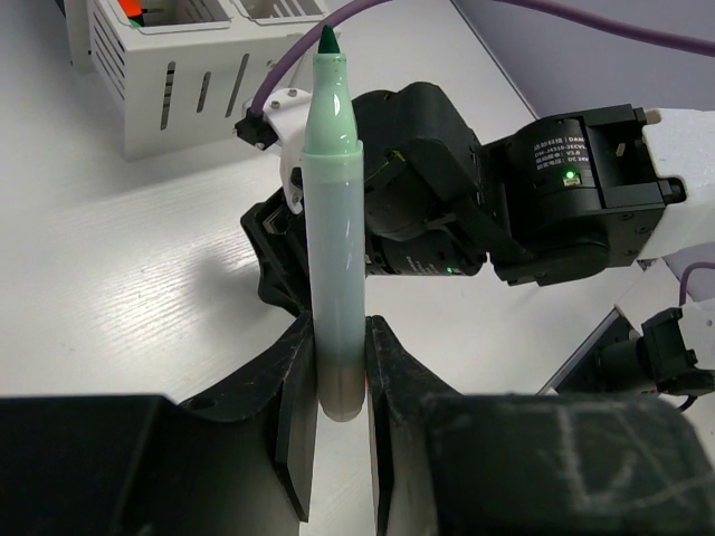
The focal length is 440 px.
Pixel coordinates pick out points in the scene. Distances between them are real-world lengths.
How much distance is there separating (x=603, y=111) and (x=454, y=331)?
0.971ft

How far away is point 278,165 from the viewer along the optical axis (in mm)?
463

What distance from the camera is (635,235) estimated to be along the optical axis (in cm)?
21.1

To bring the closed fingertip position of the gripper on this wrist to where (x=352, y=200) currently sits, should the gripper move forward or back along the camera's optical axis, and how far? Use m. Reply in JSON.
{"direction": "back", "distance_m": 0.050}

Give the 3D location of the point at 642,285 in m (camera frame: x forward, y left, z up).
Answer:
(0.672, -0.438, -0.017)

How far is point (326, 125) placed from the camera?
0.093 meters

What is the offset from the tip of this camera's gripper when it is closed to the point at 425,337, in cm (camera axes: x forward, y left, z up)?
(30.7, -7.3, -5.0)

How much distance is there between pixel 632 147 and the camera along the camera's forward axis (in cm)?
21.2

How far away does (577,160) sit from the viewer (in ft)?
0.687

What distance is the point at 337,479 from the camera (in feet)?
1.166

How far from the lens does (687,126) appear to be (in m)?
0.205

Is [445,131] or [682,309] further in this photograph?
[682,309]

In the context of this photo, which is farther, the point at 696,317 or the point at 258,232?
the point at 696,317

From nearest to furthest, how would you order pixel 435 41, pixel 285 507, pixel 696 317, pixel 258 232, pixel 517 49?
pixel 285 507
pixel 258 232
pixel 696 317
pixel 435 41
pixel 517 49

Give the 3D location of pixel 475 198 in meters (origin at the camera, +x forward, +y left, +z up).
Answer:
(0.210, -0.055, 0.036)

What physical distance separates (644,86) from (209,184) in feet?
2.144

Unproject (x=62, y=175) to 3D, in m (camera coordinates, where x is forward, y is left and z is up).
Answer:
(0.355, 0.245, 0.081)

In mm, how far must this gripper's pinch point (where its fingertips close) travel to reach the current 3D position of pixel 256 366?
59

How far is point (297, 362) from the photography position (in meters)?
0.100

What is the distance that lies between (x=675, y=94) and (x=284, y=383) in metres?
0.778

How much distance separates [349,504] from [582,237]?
0.277 metres

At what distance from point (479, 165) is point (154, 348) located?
273mm

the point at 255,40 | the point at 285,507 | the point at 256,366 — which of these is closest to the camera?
the point at 285,507

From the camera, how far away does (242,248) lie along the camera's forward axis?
1.323ft

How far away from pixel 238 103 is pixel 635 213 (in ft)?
1.099

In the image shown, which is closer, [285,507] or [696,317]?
[285,507]

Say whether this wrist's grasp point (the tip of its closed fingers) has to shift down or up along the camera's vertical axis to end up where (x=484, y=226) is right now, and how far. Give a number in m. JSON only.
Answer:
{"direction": "up", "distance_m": 0.040}
